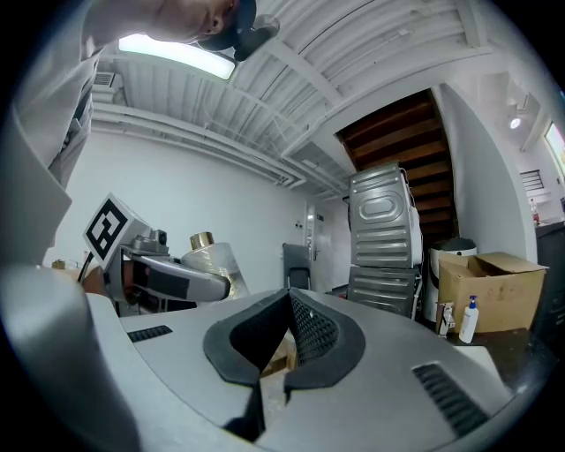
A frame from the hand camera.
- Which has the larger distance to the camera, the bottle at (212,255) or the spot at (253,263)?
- the spot at (253,263)
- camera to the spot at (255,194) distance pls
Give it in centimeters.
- 216.1 centimeters
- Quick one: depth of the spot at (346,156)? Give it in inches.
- 68.4 inches
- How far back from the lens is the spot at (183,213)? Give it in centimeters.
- 144.6 centimeters
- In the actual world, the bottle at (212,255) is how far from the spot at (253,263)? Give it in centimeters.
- 195.8 centimeters
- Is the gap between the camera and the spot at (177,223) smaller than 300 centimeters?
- yes
